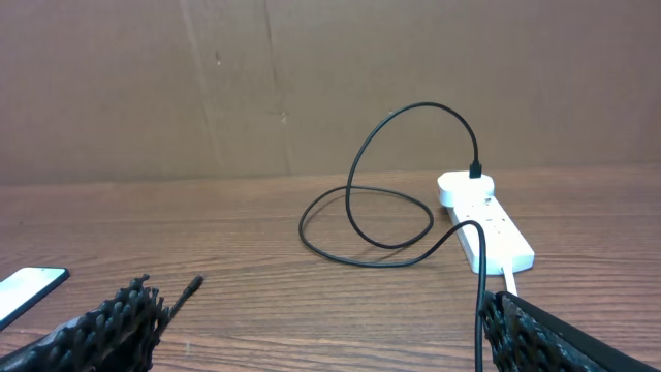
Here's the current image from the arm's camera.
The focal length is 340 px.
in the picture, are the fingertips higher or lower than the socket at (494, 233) lower
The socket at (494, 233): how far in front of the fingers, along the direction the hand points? 26.0 cm
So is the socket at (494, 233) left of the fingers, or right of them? right
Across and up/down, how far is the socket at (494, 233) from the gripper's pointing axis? right 19.2 cm / down 14.2 cm
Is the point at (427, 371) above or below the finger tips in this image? below
